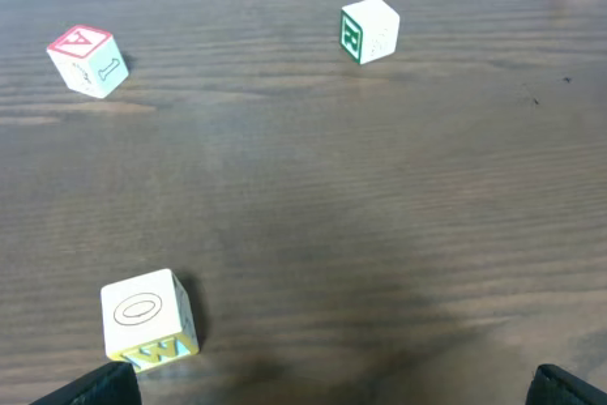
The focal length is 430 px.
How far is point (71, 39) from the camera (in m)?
0.27
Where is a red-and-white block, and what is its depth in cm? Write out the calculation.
Pixel: (84, 52)
Endpoints: (63, 77), (117, 44)
Size in pixels = √((117 - 63)² + (77 - 44)²) = 63 px
True size ≈ 4.0 cm
Depth = focal length × true size / size in pixels = 430 × 4.0 / 63 = 27.3 cm
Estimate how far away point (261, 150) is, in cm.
26.0
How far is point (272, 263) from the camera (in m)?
0.22
